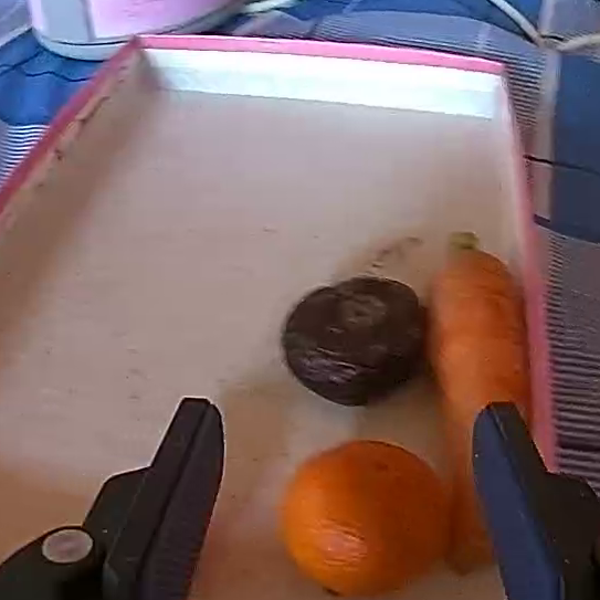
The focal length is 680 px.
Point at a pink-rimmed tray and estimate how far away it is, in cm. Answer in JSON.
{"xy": [512, 176], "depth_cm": 24.6}
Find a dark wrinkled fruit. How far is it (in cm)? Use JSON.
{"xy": [354, 338], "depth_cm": 19.1}
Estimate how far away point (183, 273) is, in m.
0.24
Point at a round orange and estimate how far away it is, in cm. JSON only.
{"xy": [365, 515], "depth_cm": 13.9}
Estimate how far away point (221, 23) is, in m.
0.39
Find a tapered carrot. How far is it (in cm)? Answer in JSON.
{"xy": [479, 330], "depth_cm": 18.7}
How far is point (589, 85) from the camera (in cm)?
34.1
